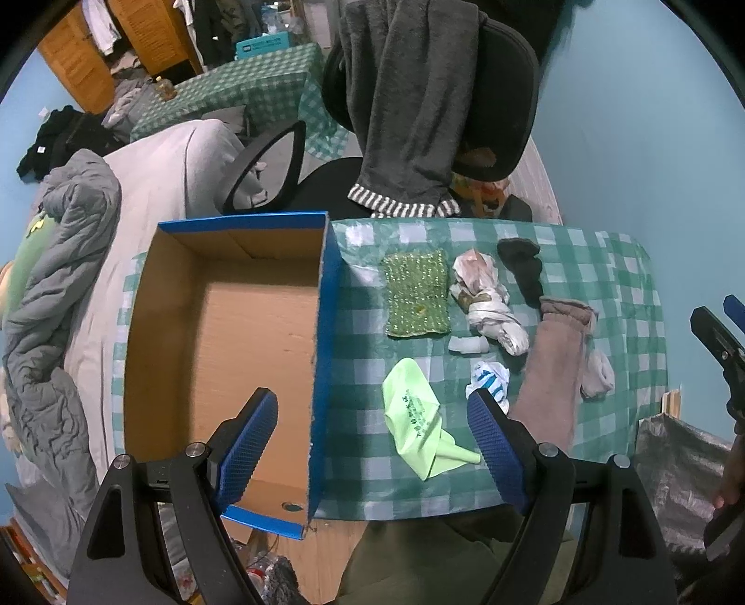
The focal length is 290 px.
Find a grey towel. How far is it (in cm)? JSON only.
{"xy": [423, 123], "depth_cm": 48.2}
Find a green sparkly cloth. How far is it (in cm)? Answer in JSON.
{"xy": [417, 278], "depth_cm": 34.2}
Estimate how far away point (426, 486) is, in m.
0.297
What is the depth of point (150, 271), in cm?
26.4
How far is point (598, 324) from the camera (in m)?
0.332
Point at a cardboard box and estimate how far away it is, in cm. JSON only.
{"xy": [233, 312], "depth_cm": 35.0}
